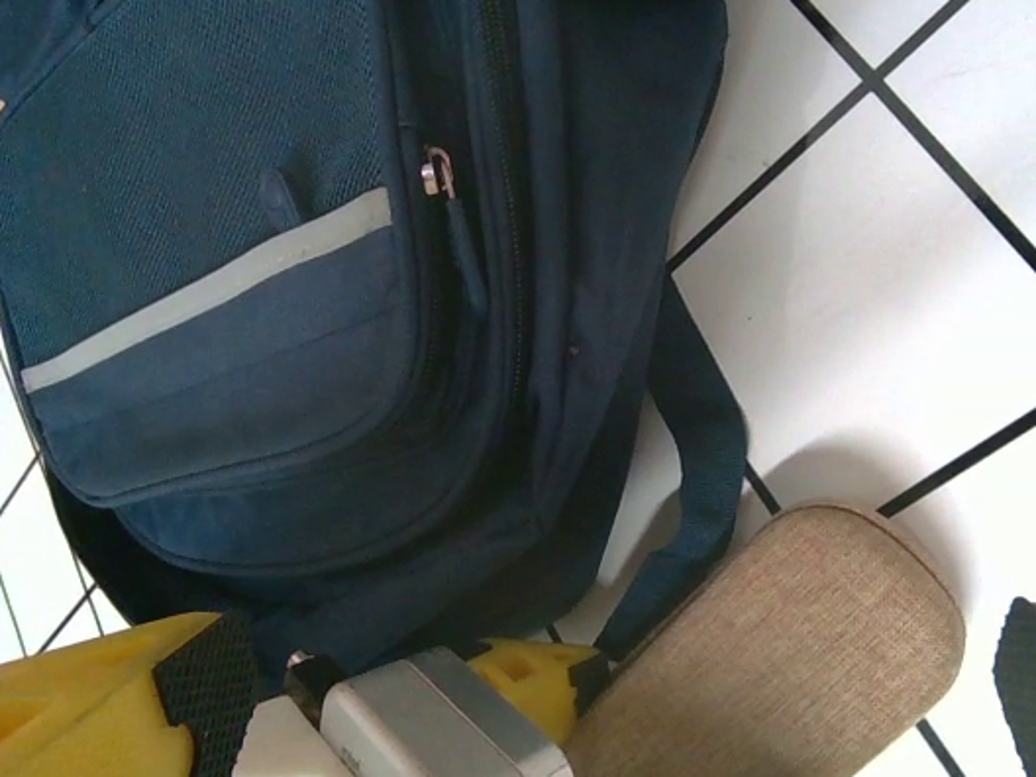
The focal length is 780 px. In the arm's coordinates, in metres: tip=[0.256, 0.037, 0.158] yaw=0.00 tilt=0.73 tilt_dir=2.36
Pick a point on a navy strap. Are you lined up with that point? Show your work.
Navy strap: pixel (695, 403)
Where the gripper would land, going straight down: (900, 491)
Error right in the image: about -0.061 m
Error up in the image: about 0.025 m
Image right, in the arm's axes = (cos(yaw), sin(yaw)) = (cos(0.00), sin(0.00)) = (1.000, 0.000)
Image up, in the arm's axes = (-sin(yaw), cos(yaw)) = (0.000, 1.000)
Move = error right * image right + error up * image up = -0.061 * (1.000, 0.000) + 0.025 * (0.000, 1.000) = (-0.061, 0.025) m
Goal = tip + move = (0.256, 0.037) + (-0.061, 0.025) = (0.195, 0.062) m
Distance to move = sqrt((-0.061)^2 + 0.025^2) = 0.066 m
Lined up (within 0.02 m)? 0.066 >= 0.02, so no
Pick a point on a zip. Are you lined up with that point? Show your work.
Zip: pixel (495, 6)
Where the gripper would land, going straight down: (900, 491)
Error right in the image: about -0.072 m
Error up in the image: about 0.124 m
Image right, in the arm's axes = (cos(yaw), sin(yaw)) = (cos(0.00), sin(0.00)) = (1.000, 0.000)
Image up, in the arm's axes = (-sin(yaw), cos(yaw)) = (0.000, 1.000)
Move = error right * image right + error up * image up = -0.072 * (1.000, 0.000) + 0.124 * (0.000, 1.000) = (-0.072, 0.124) m
Goal = tip + move = (0.256, 0.037) + (-0.072, 0.124) = (0.184, 0.161) m
Distance to move = sqrt((-0.072)^2 + 0.124^2) = 0.143 m
Lined up (within 0.02 m)? 0.143 >= 0.02, so no
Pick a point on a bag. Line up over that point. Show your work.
Bag: pixel (334, 173)
Where the gripper would land, going straight down: (900, 491)
Error right in the image: about -0.114 m
Error up in the image: about 0.087 m
Image right, in the arm's axes = (cos(yaw), sin(yaw)) = (cos(0.00), sin(0.00)) = (1.000, 0.000)
Image up, in the arm's axes = (-sin(yaw), cos(yaw)) = (0.000, 1.000)
Move = error right * image right + error up * image up = -0.114 * (1.000, 0.000) + 0.087 * (0.000, 1.000) = (-0.114, 0.087) m
Goal = tip + move = (0.256, 0.037) + (-0.114, 0.087) = (0.142, 0.124) m
Distance to move = sqrt((-0.114)^2 + 0.087^2) = 0.143 m
Lined up to begin with (within 0.02 m)? 0.143 >= 0.02, so no
